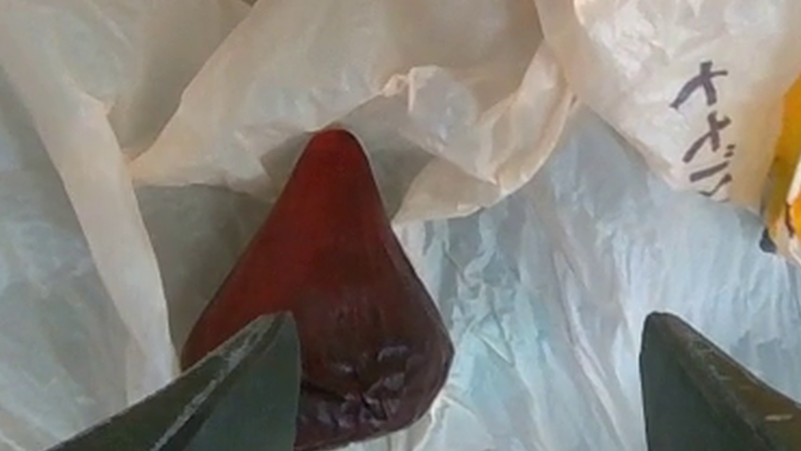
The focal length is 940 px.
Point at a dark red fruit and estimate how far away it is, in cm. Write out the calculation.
Pixel: (340, 294)
Edges: (247, 247), (447, 371)
Apparent span = sqrt((447 - 247)**2 + (371 - 247)**2) = 235 px
Real span ~ 4.6 cm
Distance from the camera = focal length * real span / apparent span = 940 * 4.6 / 235 = 18.4 cm
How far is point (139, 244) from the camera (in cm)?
16.4
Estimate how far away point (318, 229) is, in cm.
17.2
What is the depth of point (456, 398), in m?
0.231
